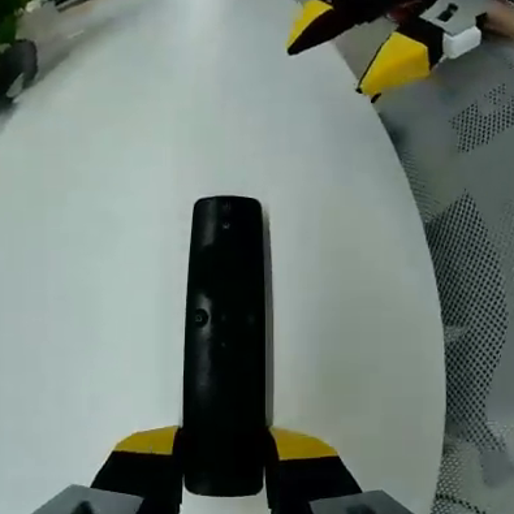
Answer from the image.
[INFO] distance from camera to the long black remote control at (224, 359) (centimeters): 11.4
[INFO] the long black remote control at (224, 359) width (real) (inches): 1.4
